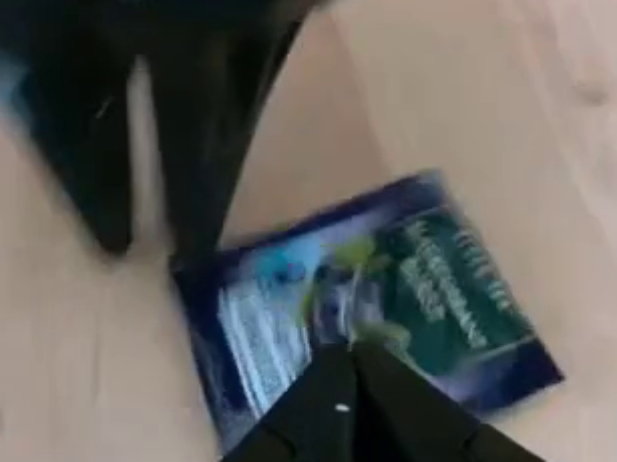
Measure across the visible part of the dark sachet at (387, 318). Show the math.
Physical size ≈ 7.7 cm
Edges: (206, 392), (499, 274)
Size in pixels = √((499 - 206)² + (392 - 274)²) = 316 px
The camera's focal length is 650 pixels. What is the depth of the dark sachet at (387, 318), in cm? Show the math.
Depth = focal length · physical size / size in pixels = 650 · 7.7 / 316 = 15.8 cm
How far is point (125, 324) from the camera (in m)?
0.167
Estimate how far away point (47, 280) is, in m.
0.177
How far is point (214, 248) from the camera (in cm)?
16.4
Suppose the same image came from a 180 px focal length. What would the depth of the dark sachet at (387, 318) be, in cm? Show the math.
Depth = focal length · physical size / size in pixels = 180 · 7.7 / 316 = 4.4 cm
